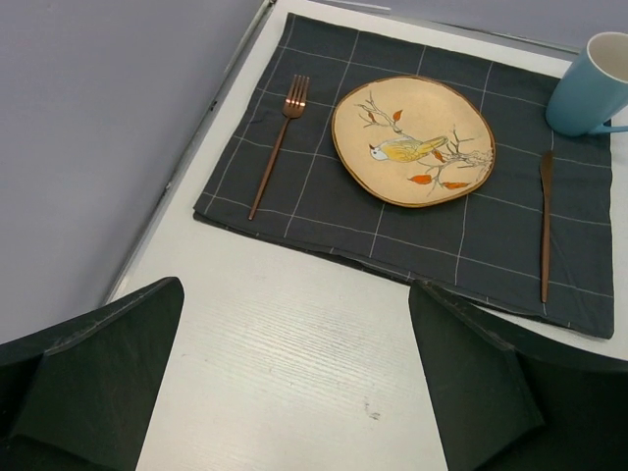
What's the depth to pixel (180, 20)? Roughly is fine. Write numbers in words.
Forty-five centimetres
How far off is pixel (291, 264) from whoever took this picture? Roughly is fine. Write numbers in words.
Forty-three centimetres
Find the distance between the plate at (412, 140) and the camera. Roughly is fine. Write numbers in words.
Forty-eight centimetres
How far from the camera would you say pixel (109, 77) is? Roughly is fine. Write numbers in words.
Thirty-seven centimetres
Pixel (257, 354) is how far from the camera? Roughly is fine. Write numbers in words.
Thirty-nine centimetres
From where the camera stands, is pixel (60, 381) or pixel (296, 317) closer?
Pixel (60, 381)
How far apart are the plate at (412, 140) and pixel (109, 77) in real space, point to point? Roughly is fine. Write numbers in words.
Thirty-five centimetres
